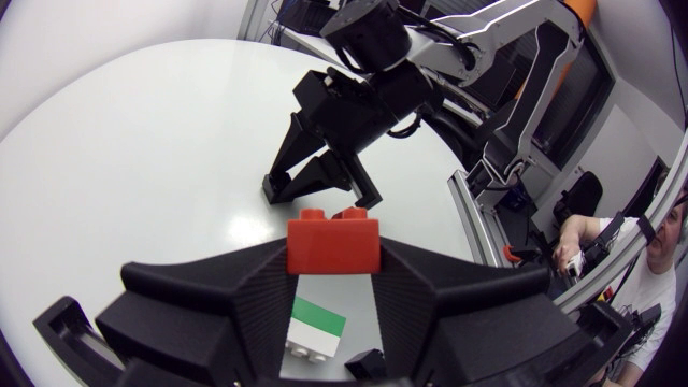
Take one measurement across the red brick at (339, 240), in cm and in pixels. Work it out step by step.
Physical size ≈ 3.3 cm
Endpoints: (286, 240), (380, 240)
Apparent size = 380 − 286 = 94 px
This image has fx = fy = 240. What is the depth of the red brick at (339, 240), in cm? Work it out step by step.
Distance = focal length × physical size / apparent size = 240 × 3.3 / 94 = 8.4 cm
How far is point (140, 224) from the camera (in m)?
0.187
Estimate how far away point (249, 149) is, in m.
0.334
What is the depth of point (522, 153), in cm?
33.1
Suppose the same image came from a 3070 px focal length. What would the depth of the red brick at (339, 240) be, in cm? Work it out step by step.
Distance = focal length × physical size / apparent size = 3070 × 3.3 / 94 = 107.8 cm
